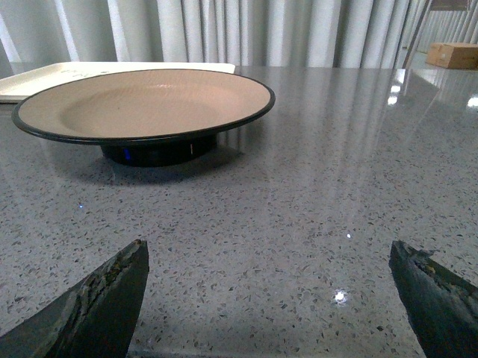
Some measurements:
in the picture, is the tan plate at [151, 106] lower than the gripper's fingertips No.
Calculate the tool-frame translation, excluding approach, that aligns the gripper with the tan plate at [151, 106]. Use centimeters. Left 10.9 centimeters / down 2.4 centimeters.
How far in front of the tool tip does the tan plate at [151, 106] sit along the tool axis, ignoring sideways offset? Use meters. 0.261 meters.
